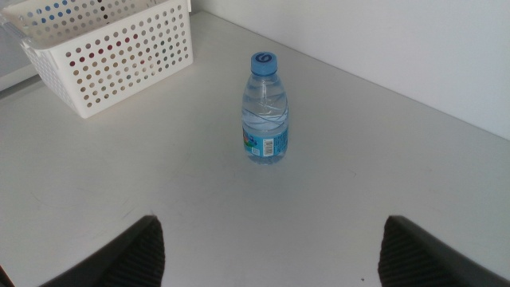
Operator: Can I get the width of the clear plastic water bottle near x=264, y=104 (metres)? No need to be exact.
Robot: Around 0.06 m across.
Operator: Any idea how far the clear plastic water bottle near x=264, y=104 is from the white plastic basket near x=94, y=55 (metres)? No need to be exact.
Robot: About 0.28 m, straight-line.
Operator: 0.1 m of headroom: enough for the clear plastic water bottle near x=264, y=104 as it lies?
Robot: No.
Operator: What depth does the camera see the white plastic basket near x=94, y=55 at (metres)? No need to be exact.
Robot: The camera is 0.54 m from the white plastic basket near x=94, y=55.
